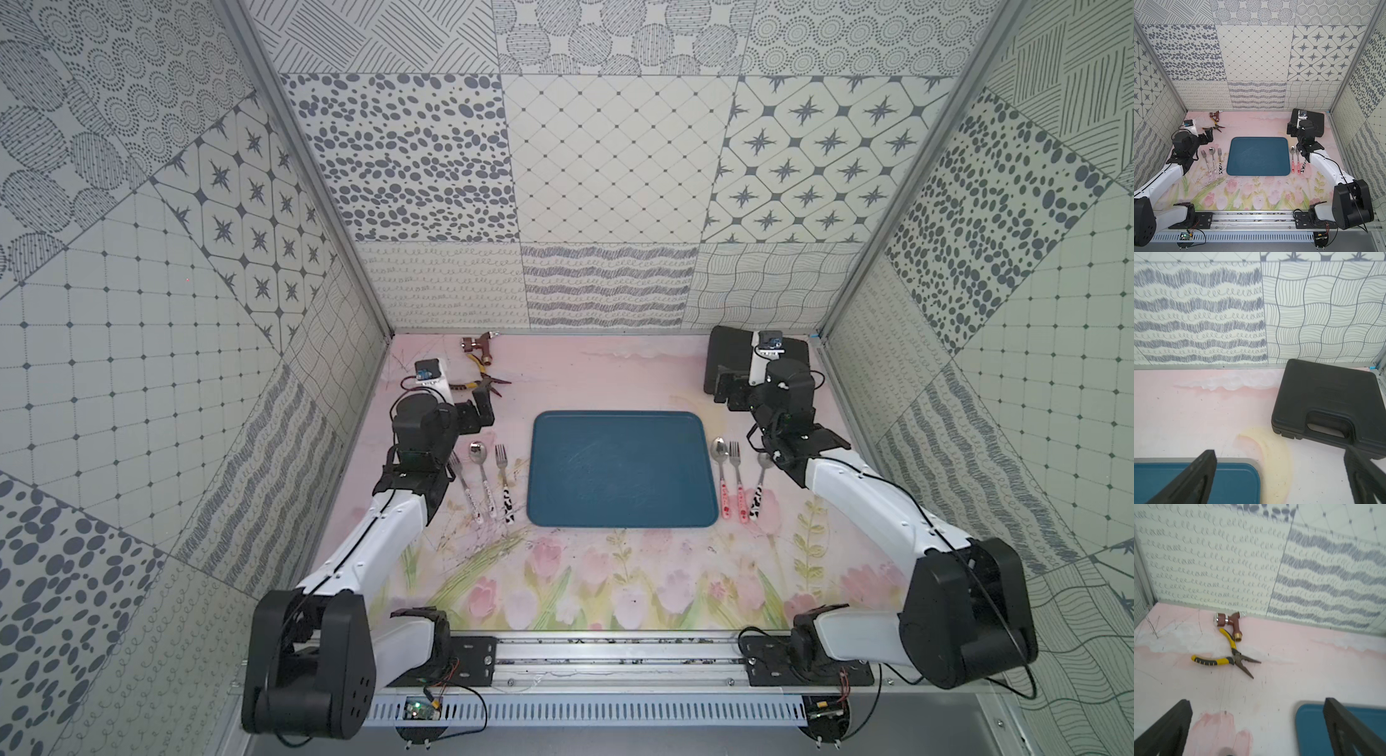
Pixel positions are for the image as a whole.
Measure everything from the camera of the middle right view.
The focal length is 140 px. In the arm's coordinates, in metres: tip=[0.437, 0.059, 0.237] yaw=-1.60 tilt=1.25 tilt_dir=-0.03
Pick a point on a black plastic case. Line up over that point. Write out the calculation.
Black plastic case: pixel (1332, 404)
Going straight down, the gripper lands at: (1278, 500)
Error right in the picture ≈ 0.114 m
Error up in the picture ≈ 0.145 m
Picture right, in the arm's axes = (cos(yaw), sin(yaw)) = (cos(-1.60), sin(-1.60)) = (-0.029, -1.000)
Picture up, in the arm's axes = (-sin(yaw), cos(yaw)) = (1.000, -0.029)
Move = error right × picture right + error up × picture up = 0.114 × (-0.029, -1.000) + 0.145 × (1.000, -0.029) = (0.142, -0.118) m
Goal = tip + move = (0.437, 0.059) + (0.142, -0.118) = (0.579, -0.059) m
Distance to move = √(0.142² + (-0.118)²) = 0.185 m
Already lined up (within 0.02 m)? 0.185 ≥ 0.02, so no
